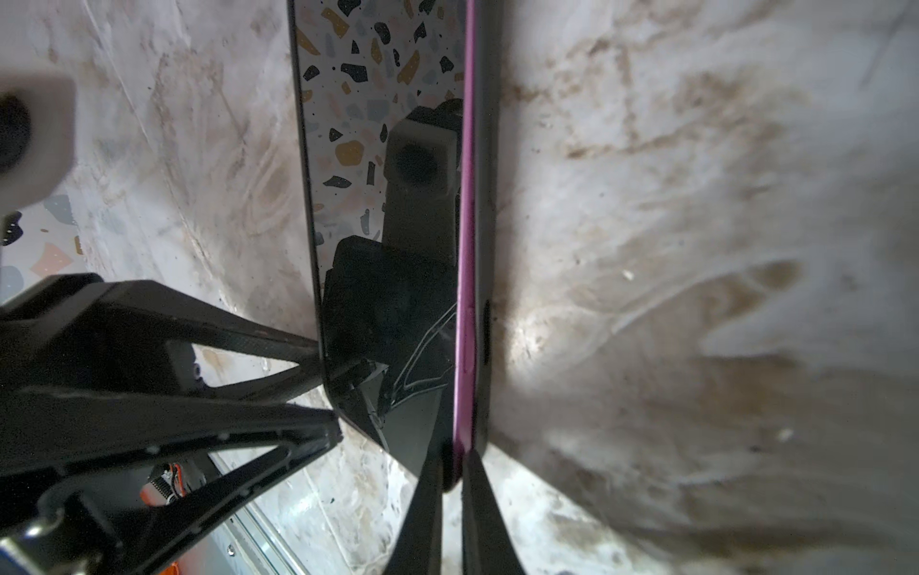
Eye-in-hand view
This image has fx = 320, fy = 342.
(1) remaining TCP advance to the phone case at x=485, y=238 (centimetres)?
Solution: About 2.1 centimetres.
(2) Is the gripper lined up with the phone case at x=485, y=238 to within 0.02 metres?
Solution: No.
